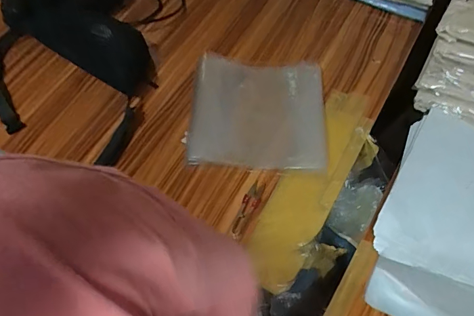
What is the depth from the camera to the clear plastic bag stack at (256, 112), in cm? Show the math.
Opposite edges: (190, 115), (325, 114)
Real size across the view ≈ 24.5 cm
Size in pixels = √((325 - 190)² + (115 - 114)²) = 135 px
Focal length ≈ 380 px
Distance from the camera = focal length × real size / size in pixels = 380 × 24.5 / 135 = 69.0 cm
